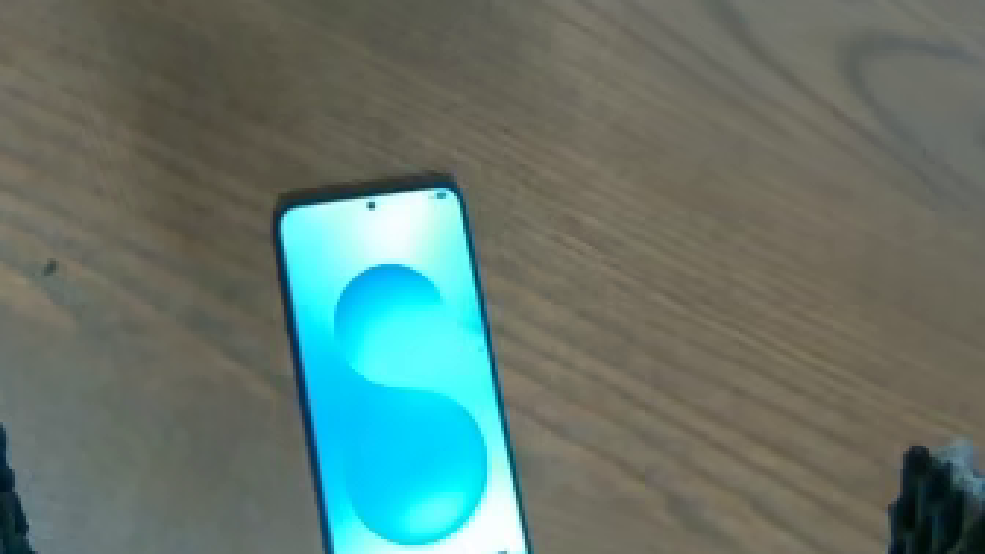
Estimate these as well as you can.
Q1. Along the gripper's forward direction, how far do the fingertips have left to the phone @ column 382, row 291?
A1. Something like 22.9 cm.

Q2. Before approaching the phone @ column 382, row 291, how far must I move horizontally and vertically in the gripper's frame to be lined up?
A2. Move the gripper 3.1 cm left and 12.2 cm down.

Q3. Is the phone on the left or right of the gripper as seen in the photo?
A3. Left, no doubt.

